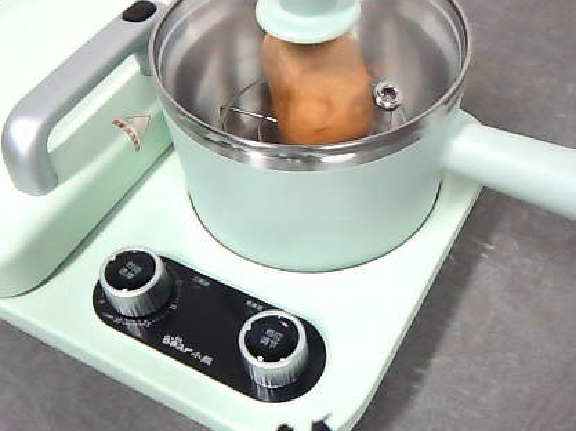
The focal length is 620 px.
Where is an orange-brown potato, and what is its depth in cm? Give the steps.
Location: (321, 90)
Endpoints: (272, 93), (368, 77)
Apparent span = sqrt((368 - 272)**2 + (93 - 77)**2) = 97 px
True span ~ 5.1 cm
Distance from the camera = focal length * true span / apparent span = 620 * 5.1 / 97 = 32.6 cm
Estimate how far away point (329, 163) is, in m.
0.275
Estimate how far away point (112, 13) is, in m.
0.421
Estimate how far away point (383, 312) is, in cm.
32.8
